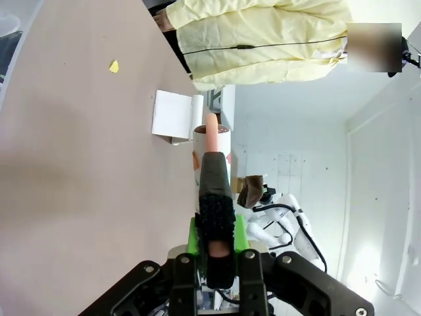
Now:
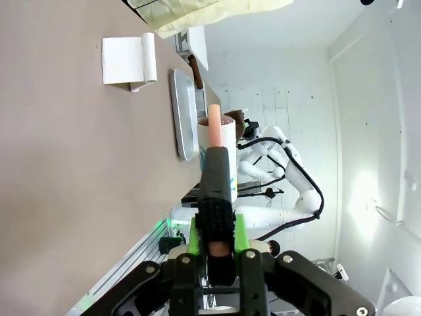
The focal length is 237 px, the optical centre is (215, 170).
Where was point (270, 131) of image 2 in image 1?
[285, 198]
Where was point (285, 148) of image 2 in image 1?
[297, 217]
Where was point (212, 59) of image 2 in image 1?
[238, 121]
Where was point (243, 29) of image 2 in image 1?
[270, 94]
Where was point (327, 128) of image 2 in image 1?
[337, 200]
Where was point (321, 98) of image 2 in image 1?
[335, 170]
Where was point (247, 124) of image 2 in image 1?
[265, 190]
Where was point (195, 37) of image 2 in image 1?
[227, 99]
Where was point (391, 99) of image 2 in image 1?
[403, 175]
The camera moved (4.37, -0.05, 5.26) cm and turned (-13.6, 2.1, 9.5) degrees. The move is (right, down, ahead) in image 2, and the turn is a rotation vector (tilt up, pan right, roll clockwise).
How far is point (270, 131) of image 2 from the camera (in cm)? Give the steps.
Match in image 1: (285, 198)
Lens distortion: small
Without the rotation = (285, 198) rotated by (13.6, -2.1, -9.5) degrees = (275, 131)
Disparity in x = 275 - 270 = 5 px, too small to triangulate
Depth by eye ~ 123.7 cm
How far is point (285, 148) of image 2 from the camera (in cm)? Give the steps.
Match in image 1: (297, 217)
Lens distortion: too large to triangulate
Depth by eye ~ 120.3 cm
